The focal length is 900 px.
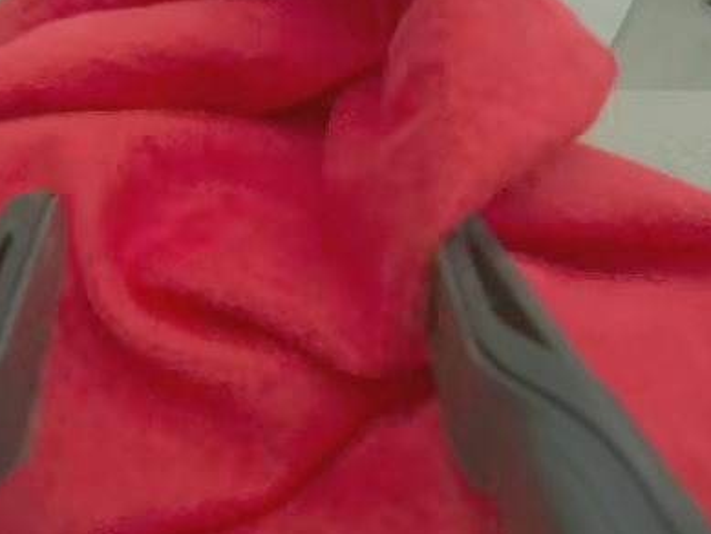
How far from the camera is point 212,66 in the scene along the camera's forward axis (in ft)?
0.439

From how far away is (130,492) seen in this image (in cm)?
11.1

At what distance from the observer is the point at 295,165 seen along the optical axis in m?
0.134

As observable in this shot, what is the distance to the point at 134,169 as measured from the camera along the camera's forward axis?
0.409ft

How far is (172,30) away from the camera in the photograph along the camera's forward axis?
0.436 ft

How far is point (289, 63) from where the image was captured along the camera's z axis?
0.135 meters

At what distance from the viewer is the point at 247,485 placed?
0.374 feet

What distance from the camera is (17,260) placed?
93mm

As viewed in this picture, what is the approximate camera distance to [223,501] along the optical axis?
0.371ft
